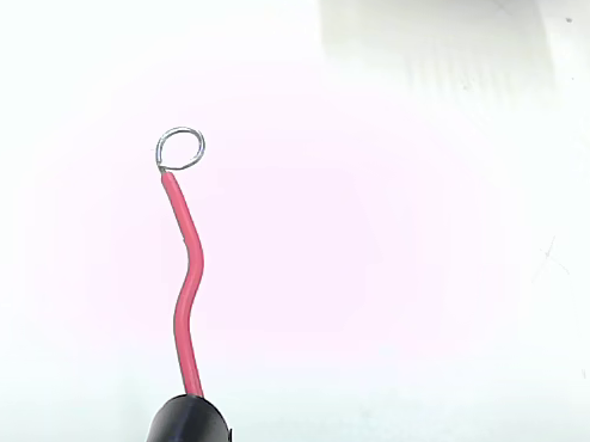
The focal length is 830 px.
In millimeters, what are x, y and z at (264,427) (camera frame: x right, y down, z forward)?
(-9, 59, 230)

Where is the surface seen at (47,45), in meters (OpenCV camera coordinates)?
(-0.091, -0.065, 0.286)

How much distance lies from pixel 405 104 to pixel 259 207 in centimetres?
6.5

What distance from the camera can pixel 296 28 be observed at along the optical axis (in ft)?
0.970

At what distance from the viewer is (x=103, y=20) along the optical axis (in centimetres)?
29.2

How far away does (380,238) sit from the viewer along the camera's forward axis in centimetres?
25.9

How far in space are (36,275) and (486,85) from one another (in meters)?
0.170

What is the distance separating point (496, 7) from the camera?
0.309m

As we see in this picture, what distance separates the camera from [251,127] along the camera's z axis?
274 millimetres

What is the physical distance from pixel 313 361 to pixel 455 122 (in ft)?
0.328

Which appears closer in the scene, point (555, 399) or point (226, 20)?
point (555, 399)

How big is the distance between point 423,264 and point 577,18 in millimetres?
136

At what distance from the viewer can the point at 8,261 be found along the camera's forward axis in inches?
9.72

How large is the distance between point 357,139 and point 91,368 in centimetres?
11.5

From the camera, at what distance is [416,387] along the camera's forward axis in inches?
9.37

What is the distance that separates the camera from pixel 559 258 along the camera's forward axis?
0.854 ft

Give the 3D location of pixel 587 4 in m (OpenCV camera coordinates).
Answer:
(0.124, -0.093, 0.316)

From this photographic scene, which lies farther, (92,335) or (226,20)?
(226,20)

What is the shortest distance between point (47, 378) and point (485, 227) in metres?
0.146

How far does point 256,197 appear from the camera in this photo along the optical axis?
10.33 inches
